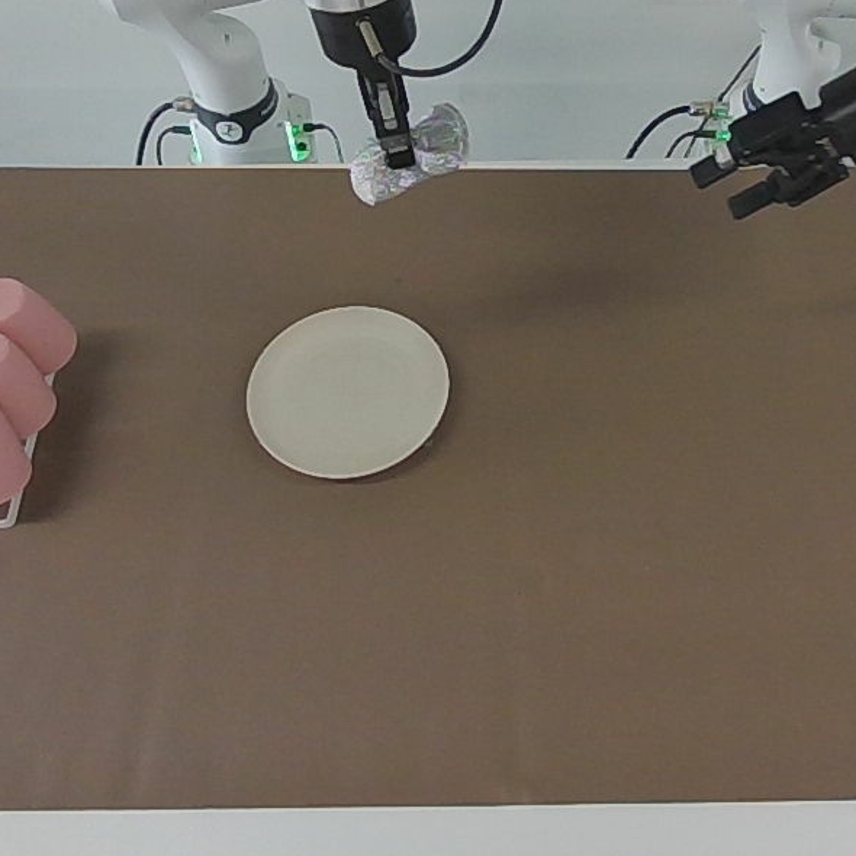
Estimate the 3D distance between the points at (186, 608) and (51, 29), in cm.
136.6
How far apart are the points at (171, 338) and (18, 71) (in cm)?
111.5
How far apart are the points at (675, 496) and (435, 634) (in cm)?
29.1
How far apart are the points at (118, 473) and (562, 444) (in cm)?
48.4
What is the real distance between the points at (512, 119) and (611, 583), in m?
1.326
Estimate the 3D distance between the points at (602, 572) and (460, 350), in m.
0.314
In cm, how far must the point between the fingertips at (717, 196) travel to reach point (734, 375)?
33.4
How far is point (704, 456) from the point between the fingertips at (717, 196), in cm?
33.5
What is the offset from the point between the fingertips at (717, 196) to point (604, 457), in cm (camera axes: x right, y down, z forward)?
-7.7, 25.5, 21.5
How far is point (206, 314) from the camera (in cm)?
108.8
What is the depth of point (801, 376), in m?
1.051
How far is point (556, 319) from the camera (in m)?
1.099
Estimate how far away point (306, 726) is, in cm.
82.1
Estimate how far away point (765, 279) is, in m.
1.139
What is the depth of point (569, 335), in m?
1.082
